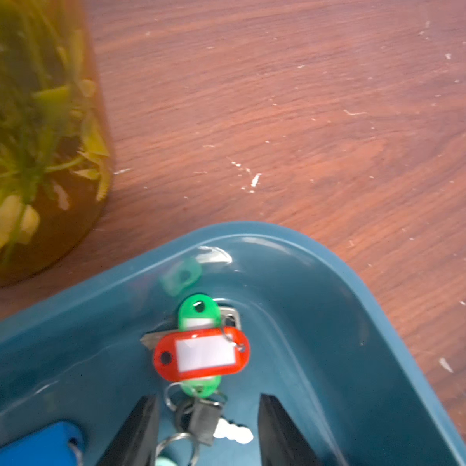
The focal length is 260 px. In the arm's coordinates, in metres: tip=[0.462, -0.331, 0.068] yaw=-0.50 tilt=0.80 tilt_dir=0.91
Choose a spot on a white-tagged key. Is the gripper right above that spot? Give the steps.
White-tagged key: at (230, 431)
Where the gripper would land: (193, 383)
Error right in the picture ≈ 0.020 m
Error up in the picture ≈ -0.022 m
Picture right, in the arm's axes = (cos(yaw), sin(yaw)) = (cos(-0.50), sin(-0.50)) = (0.878, -0.479)
Picture up, in the arm's axes = (-sin(yaw), cos(yaw)) = (0.479, 0.878)
Move = error right × picture right + error up × picture up = 0.020 × (0.878, -0.479) + (-0.022) × (0.479, 0.878) = (0.007, -0.029) m
New position = tip + move = (0.462, -0.331) + (0.007, -0.029) = (0.469, -0.360) m
Length of the move = √(0.007² + (-0.029)²) = 0.030 m
Lined up (within 0.02 m)? 0.030 ≥ 0.02, so no
